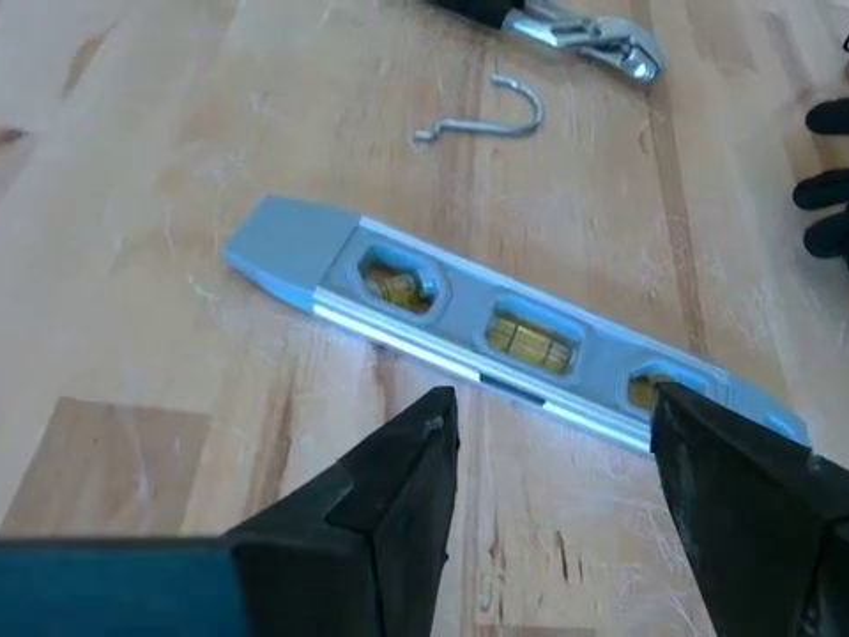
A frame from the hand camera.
Would reaching the loose metal hook @ (497, 128) require the gripper fingertips to move farther than 280 mm in a straight line? no
Straight-line check: does the silver level bar @ (501, 337) lie within 170 mm of the fingertips? yes
